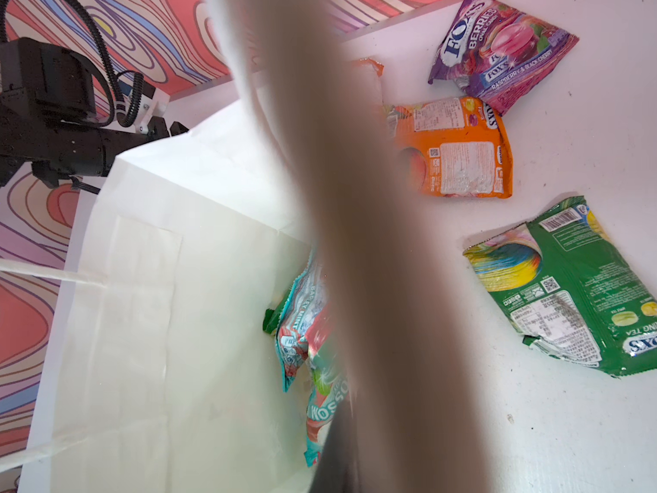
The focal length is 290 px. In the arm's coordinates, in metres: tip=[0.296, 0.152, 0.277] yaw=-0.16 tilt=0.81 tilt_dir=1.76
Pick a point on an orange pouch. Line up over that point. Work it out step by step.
Orange pouch: pixel (450, 135)
Going straight down, the gripper lands at: (424, 359)
Gap right in the image ≈ 0.052 m
Gap up in the image ≈ 0.239 m
Image right, in the arm's axes = (cos(yaw), sin(yaw)) = (cos(-0.16), sin(-0.16)) = (0.987, -0.159)
Image up, in the arm's axes = (-sin(yaw), cos(yaw)) = (0.159, 0.987)
Move = gap right × image right + gap up × image up = 0.052 × (0.987, -0.159) + 0.239 × (0.159, 0.987) = (0.089, 0.228) m
New position = tip + move = (0.296, 0.152) + (0.089, 0.228) = (0.385, 0.380) m
Length of the move = √(0.089² + 0.228²) = 0.245 m
Lined up already (within 0.02 m)? 0.245 ≥ 0.02, so no
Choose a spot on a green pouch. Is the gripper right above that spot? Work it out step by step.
Green pouch: pixel (554, 272)
Going straight down, the gripper lands at: (424, 359)
Gap right in the image ≈ 0.132 m
Gap up in the image ≈ 0.078 m
Image right, in the arm's axes = (cos(yaw), sin(yaw)) = (cos(-0.16), sin(-0.16)) = (0.987, -0.159)
Image up, in the arm's axes = (-sin(yaw), cos(yaw)) = (0.159, 0.987)
Move = gap right × image right + gap up × image up = 0.132 × (0.987, -0.159) + 0.078 × (0.159, 0.987) = (0.143, 0.056) m
New position = tip + move = (0.296, 0.152) + (0.143, 0.056) = (0.439, 0.208) m
Length of the move = √(0.143² + 0.056²) = 0.154 m
Lined up (within 0.02 m)? 0.154 ≥ 0.02, so no
